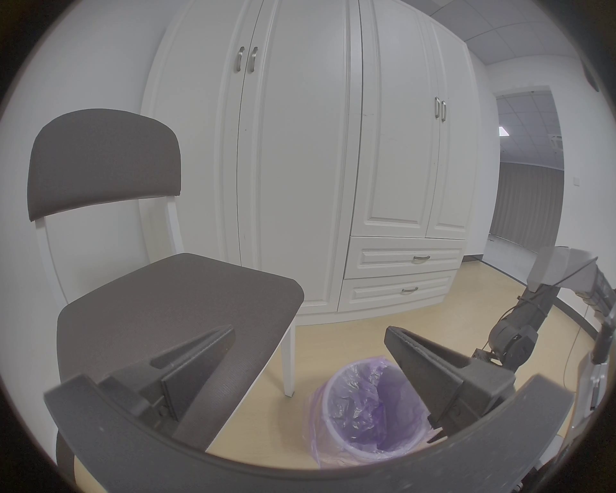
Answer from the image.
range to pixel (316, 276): 65.1 centimeters
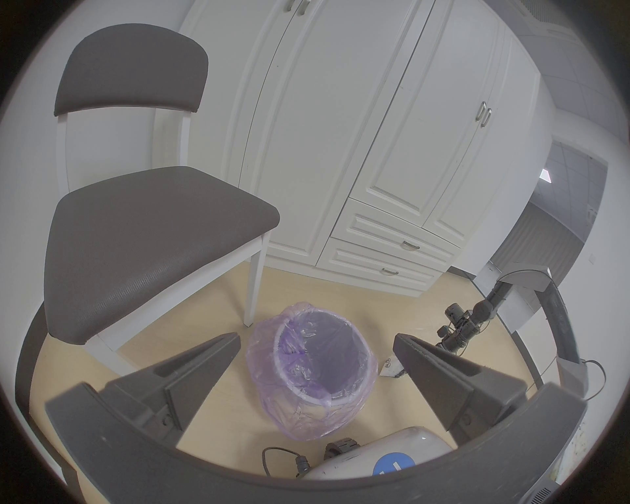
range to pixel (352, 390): 27.3 centimeters
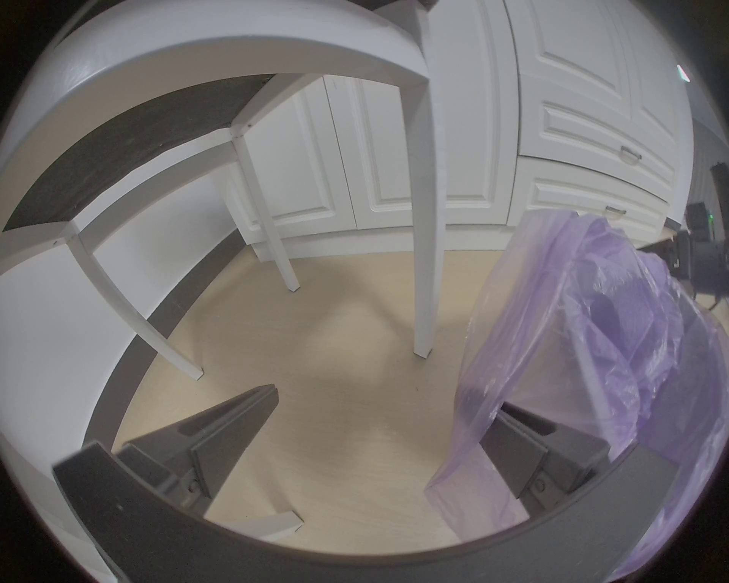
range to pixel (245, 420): 6.3 centimeters
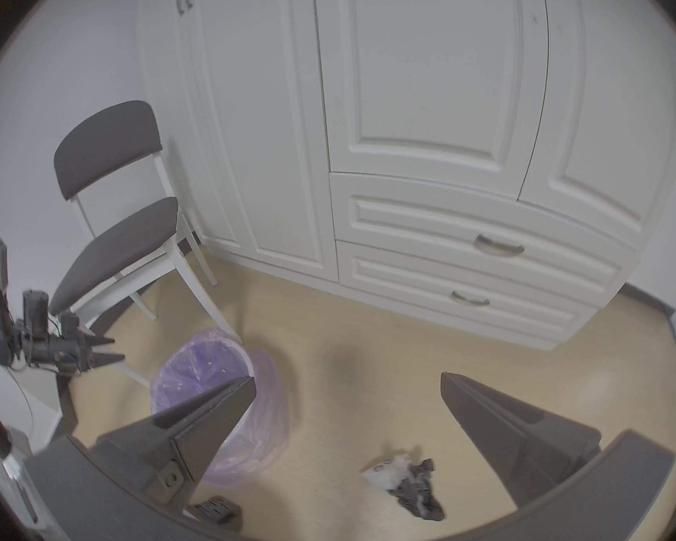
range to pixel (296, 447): 38.9 centimeters
